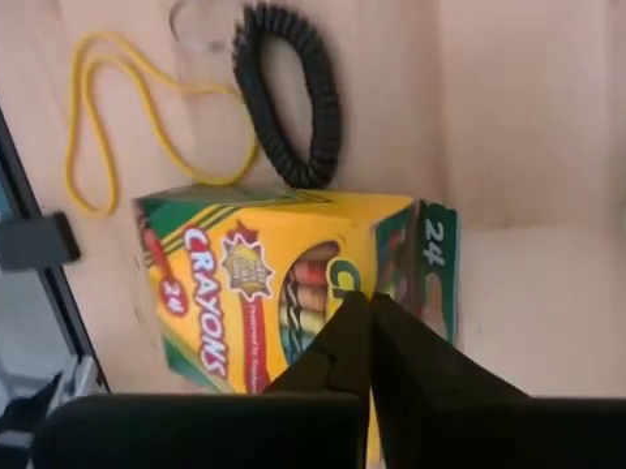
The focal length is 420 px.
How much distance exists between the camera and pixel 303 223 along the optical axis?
0.376 ft

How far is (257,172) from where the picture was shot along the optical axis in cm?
16.1

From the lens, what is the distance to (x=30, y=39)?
18.4 cm

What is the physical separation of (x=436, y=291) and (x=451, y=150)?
0.149 ft

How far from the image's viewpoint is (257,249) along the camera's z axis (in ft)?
0.412

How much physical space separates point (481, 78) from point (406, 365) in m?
0.093

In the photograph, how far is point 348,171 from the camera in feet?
0.482

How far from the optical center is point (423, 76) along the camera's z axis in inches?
5.05

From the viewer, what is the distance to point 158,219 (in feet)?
0.485

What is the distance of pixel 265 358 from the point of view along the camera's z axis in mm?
133

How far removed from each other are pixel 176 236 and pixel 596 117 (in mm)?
133

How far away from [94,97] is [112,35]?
0.027 m

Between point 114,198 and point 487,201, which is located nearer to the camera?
point 487,201

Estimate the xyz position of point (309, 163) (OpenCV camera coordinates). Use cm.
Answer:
(-0.1, -2.4, 14.5)

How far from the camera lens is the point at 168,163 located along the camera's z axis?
177mm

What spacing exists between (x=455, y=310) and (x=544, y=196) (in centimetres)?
4.9

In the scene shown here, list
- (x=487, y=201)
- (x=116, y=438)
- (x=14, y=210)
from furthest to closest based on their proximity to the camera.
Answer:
(x=14, y=210)
(x=487, y=201)
(x=116, y=438)

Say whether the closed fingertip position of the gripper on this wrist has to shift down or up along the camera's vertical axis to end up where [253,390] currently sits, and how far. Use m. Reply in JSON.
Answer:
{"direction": "down", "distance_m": 0.032}

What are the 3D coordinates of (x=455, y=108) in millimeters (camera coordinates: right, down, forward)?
(44, -39, 128)

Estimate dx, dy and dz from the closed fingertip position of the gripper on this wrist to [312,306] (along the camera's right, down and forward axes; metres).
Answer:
(-0.016, 0.001, 0.010)

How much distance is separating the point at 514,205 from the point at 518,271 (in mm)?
23

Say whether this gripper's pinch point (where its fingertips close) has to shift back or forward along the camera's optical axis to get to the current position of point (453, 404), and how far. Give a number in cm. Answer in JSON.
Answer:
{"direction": "back", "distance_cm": 5.3}

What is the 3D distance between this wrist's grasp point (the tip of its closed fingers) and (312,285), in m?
0.019

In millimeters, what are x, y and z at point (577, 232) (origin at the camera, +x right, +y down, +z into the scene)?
(81, -1, 125)

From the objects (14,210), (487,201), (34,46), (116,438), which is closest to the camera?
(116,438)

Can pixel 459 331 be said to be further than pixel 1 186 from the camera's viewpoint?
No

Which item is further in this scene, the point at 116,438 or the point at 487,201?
the point at 487,201
